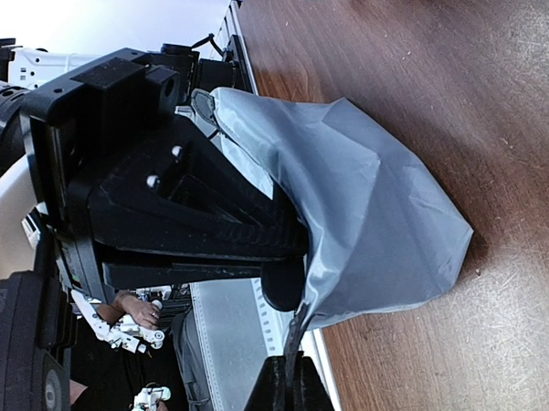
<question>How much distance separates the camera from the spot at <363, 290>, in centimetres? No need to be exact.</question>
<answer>About 10 cm.</answer>
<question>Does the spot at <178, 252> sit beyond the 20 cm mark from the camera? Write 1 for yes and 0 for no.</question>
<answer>0</answer>
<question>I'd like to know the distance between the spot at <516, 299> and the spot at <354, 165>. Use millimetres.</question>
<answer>About 108 mm.</answer>
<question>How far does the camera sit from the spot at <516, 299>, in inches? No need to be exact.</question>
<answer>About 5 in.</answer>
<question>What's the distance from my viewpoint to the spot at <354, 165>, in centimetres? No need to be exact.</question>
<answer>About 12 cm.</answer>
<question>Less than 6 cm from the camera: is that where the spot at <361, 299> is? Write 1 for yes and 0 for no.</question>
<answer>0</answer>
